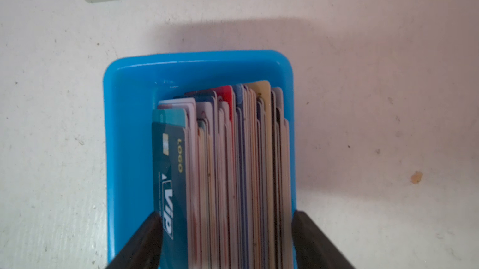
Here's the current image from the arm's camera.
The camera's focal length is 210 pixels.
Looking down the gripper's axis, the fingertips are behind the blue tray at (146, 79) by 5 cm.
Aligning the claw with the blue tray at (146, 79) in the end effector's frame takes 4 cm to the left and 5 cm up.
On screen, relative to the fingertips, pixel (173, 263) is lower.
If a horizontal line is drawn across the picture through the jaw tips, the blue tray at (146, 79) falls above it.
